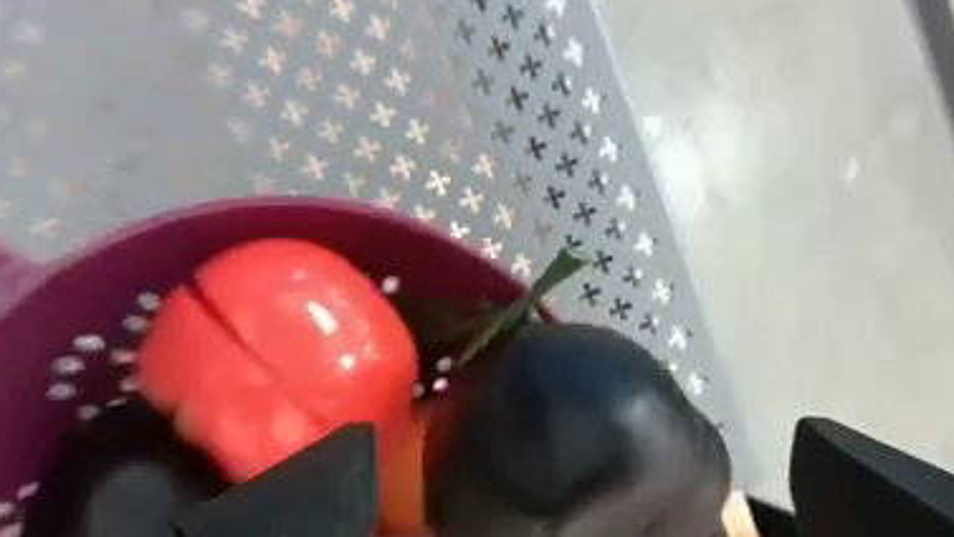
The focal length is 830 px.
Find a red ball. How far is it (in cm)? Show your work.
Position in the image: (269, 355)
Endpoints: (147, 399), (390, 306)
Apparent size = √((390 - 147)² + (399 - 306)²) = 260 px
Actual size ≈ 5.2 cm
Depth = focal length × actual size / apparent size = 830 × 5.2 / 260 = 16.6 cm
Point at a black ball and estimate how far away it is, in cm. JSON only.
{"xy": [570, 482], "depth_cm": 13.5}
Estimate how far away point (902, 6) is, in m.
1.48
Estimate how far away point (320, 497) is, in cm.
8.3
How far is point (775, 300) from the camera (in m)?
1.39
